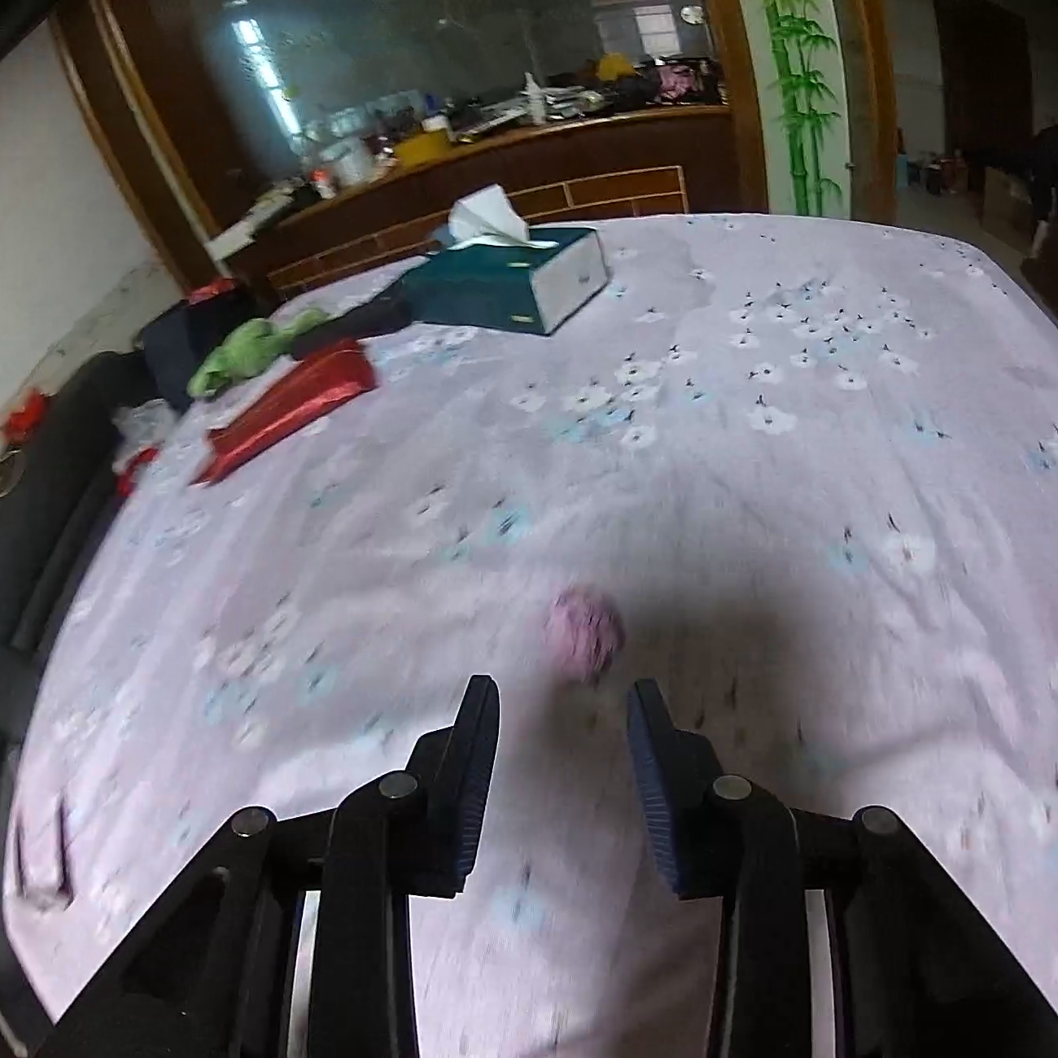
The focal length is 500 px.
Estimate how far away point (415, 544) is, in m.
0.24
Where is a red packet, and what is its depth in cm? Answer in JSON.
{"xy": [292, 408], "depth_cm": 33.6}
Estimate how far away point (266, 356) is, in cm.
42.9
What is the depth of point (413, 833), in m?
0.07
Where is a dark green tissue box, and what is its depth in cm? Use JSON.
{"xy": [508, 277], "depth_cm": 29.4}
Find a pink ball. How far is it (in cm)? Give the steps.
Position in the image: (583, 636)
Edges: (556, 672), (606, 597)
Span in pixels = √((606 − 556)² + (672 − 597)²) = 90 px
Physical span ≈ 3.4 cm
Depth = focal length × physical span ÷ span in pixels = 500 × 3.4 ÷ 90 = 18.9 cm
